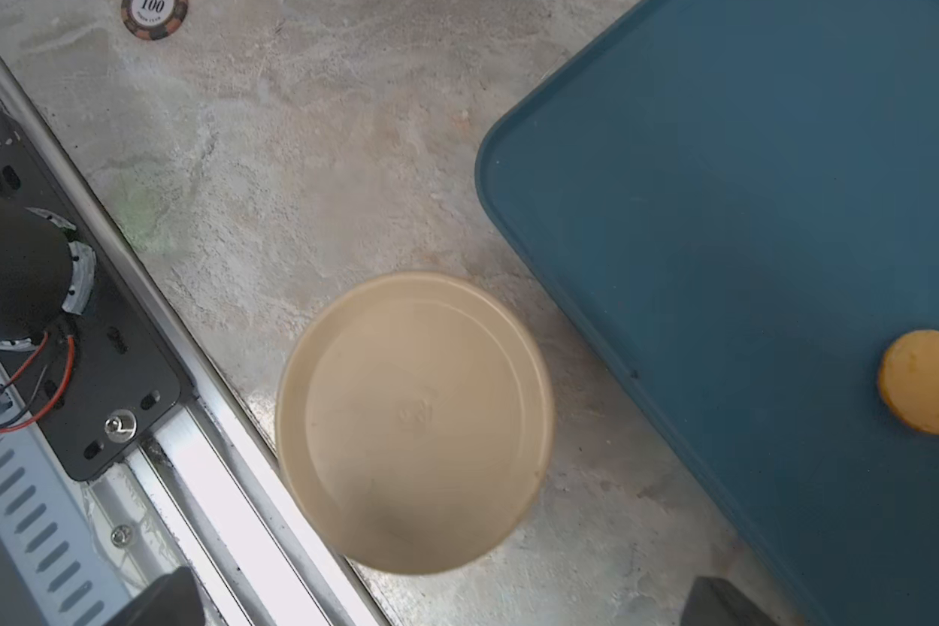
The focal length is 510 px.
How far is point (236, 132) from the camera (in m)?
0.291
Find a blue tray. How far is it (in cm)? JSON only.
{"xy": [834, 156], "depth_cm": 25.4}
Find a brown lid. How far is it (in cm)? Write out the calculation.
Position in the image: (413, 400)
Edges: (276, 422), (553, 422)
Span in pixels = 553 - 276 = 277 px
Actual span ≈ 8.0 cm
Depth = focal length * actual span / span in pixels = 510 * 8.0 / 277 = 14.7 cm
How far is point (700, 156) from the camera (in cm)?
26.0
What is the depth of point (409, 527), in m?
0.143
